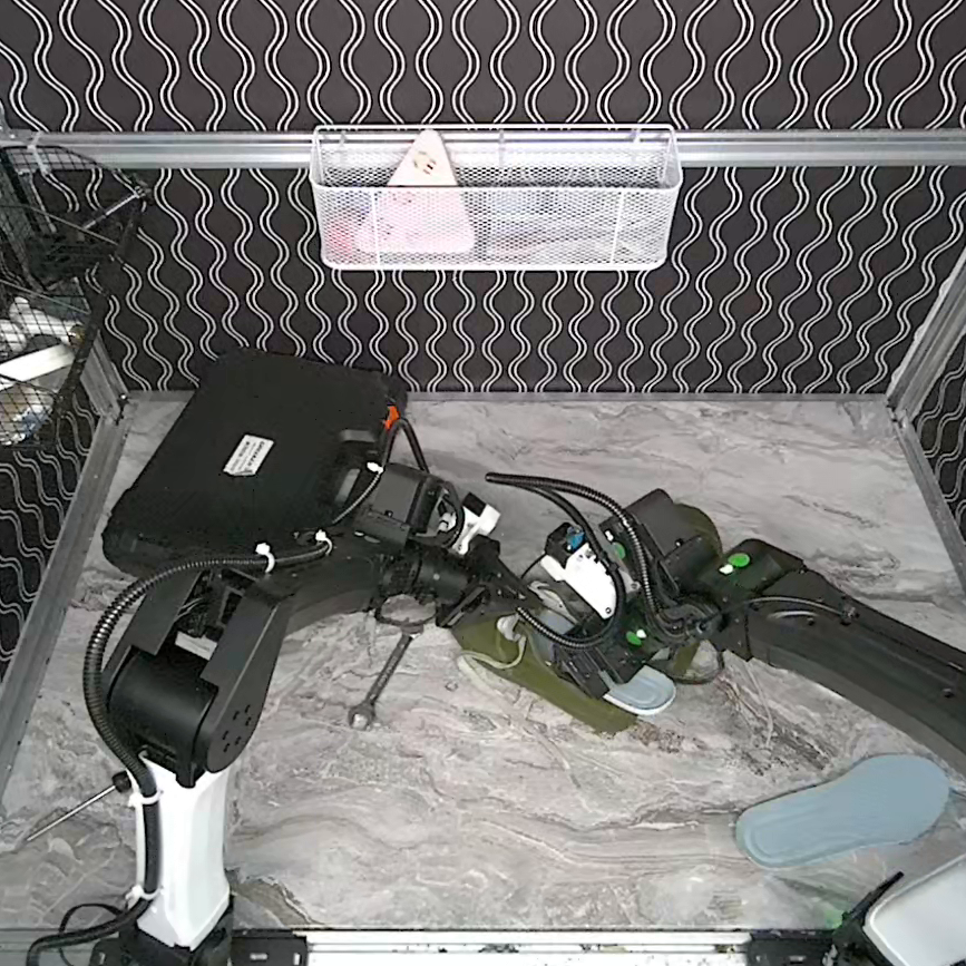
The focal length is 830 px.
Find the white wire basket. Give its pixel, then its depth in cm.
(523, 198), 130.2 cm
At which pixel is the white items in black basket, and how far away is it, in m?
(27, 345), 0.868 m
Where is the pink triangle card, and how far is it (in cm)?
(421, 207), 88.1 cm
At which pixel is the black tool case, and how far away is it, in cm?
(246, 471), 104.9 cm
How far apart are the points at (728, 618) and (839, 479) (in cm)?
64.6
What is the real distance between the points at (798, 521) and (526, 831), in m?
0.55
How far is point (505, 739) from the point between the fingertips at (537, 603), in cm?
15.2
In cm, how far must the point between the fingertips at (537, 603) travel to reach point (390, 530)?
20.6
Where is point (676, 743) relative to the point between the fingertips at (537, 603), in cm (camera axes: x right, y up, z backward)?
15.1, -15.2, 1.1
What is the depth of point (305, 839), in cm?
85.1
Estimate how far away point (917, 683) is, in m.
0.50
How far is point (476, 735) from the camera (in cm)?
91.2
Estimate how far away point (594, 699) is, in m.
0.77
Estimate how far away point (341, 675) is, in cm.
95.5
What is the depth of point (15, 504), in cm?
102.8
